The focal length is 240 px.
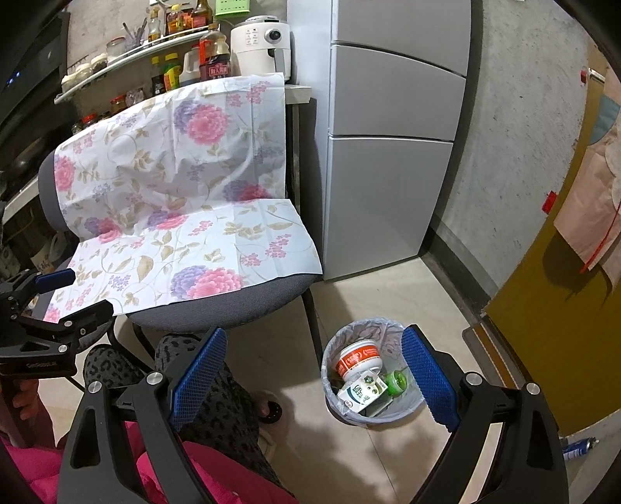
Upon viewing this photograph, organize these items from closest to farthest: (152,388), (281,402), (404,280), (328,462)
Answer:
(152,388)
(328,462)
(281,402)
(404,280)

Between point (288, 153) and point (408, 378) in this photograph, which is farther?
point (288, 153)

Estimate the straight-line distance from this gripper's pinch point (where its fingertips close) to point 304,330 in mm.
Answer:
764

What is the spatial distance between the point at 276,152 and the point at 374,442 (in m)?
0.895

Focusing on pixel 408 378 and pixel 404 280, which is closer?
pixel 408 378

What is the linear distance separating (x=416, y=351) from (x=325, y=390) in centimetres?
43.0

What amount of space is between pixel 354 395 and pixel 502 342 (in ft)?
2.457

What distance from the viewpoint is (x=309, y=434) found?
603 mm

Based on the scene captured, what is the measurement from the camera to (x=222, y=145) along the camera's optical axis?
1.746ft

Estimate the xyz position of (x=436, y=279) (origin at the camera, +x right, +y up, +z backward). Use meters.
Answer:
(0.585, -0.070, -1.032)

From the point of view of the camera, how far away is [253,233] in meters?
0.517

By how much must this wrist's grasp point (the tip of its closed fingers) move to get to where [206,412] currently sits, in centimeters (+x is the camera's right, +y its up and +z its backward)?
(-16.9, -19.7, -16.8)

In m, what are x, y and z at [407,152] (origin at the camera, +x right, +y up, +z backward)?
(0.306, 0.361, -0.671)

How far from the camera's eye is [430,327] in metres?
0.859

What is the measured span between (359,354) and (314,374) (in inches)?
9.59

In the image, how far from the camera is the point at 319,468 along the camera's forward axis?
52.4 cm

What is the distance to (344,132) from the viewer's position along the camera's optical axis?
57.1 cm

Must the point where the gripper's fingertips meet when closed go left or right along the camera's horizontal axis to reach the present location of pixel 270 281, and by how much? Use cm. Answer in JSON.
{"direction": "left", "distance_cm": 7.5}

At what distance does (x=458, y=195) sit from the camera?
2.814 feet

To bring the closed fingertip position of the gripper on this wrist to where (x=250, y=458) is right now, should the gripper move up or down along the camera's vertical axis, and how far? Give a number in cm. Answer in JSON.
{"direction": "down", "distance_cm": 26.7}

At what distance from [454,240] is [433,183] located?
0.312 metres

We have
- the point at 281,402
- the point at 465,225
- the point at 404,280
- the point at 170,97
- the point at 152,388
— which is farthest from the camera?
the point at 404,280

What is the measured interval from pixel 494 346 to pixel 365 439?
660mm

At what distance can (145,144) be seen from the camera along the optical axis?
451 millimetres

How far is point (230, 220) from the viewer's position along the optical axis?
56.5cm

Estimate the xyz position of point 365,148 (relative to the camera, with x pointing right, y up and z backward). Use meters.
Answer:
(0.151, 0.335, -0.621)

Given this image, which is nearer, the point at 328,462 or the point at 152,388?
the point at 152,388
